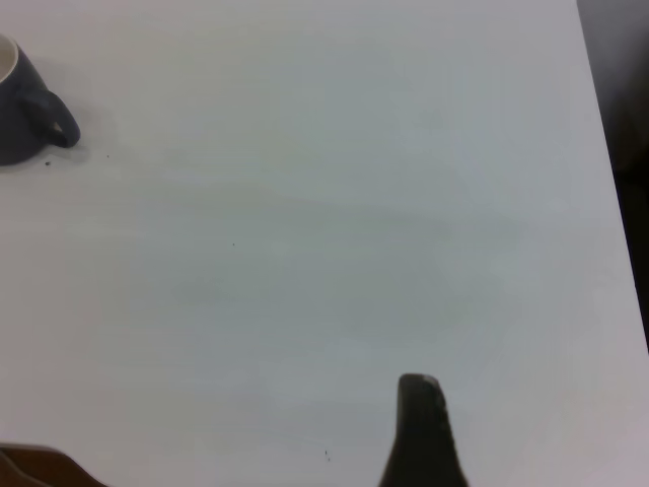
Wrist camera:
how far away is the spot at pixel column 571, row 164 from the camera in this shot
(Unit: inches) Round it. 23 inches
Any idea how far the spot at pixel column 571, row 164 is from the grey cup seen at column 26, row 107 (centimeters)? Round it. 48 centimeters
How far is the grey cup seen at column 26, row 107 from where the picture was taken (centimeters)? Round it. 51 centimeters
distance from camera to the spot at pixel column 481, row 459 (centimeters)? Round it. 45 centimeters
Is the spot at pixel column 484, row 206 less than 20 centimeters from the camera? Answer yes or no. No
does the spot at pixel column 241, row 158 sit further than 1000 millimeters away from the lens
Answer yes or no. No
